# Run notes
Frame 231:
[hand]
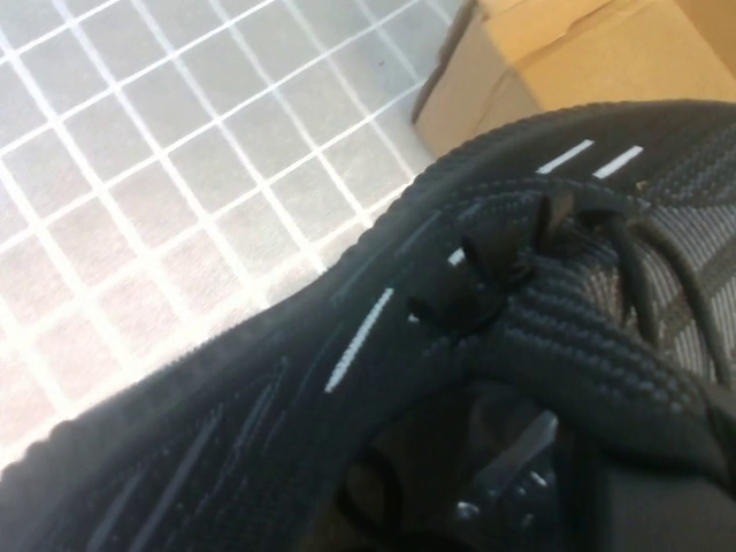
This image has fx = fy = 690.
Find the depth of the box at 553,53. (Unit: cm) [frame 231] 44.2 cm
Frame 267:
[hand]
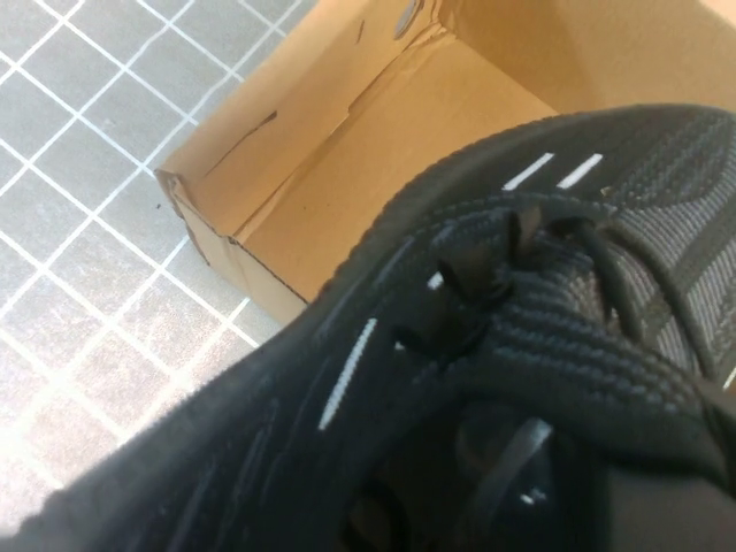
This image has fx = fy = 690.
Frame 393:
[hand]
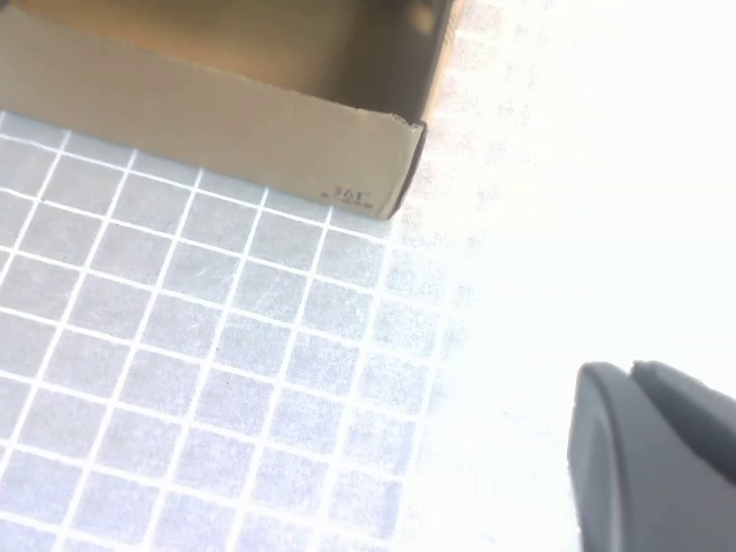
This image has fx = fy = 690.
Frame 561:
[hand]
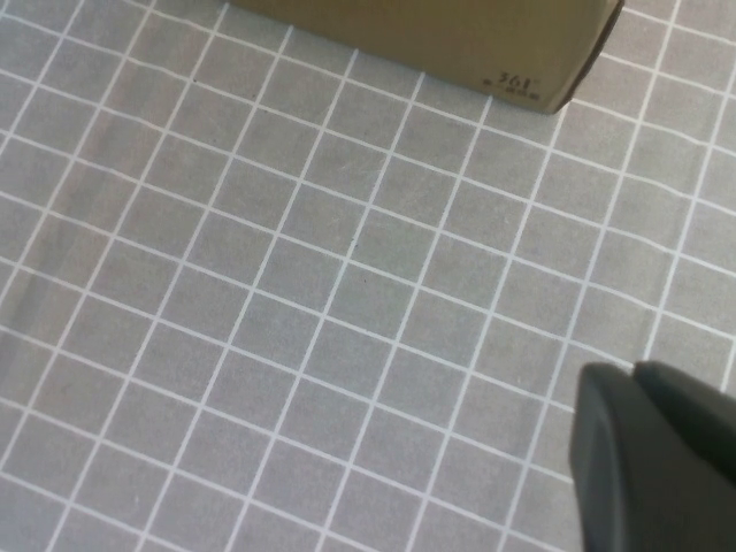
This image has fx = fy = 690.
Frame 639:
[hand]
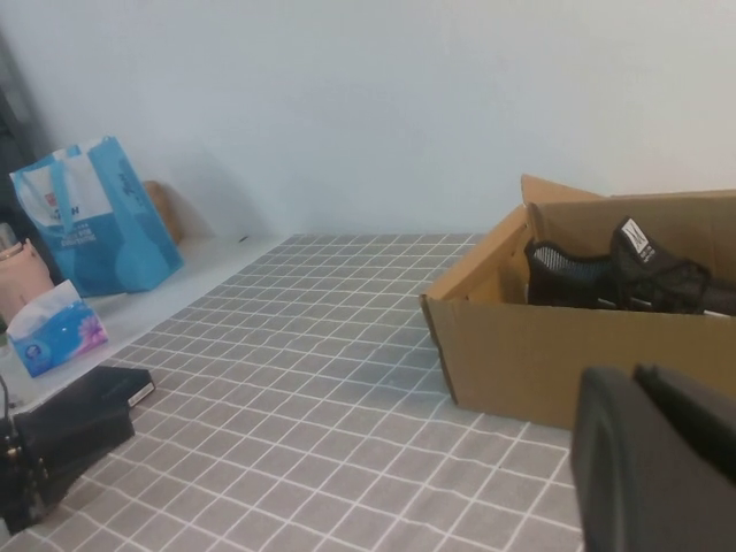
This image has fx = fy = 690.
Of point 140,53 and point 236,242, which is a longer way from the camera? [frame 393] point 236,242
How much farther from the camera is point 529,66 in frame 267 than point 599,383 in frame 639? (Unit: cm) 29.2 cm
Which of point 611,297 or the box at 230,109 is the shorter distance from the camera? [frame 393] the box at 230,109
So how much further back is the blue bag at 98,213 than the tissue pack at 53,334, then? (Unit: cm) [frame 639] 17.3 cm
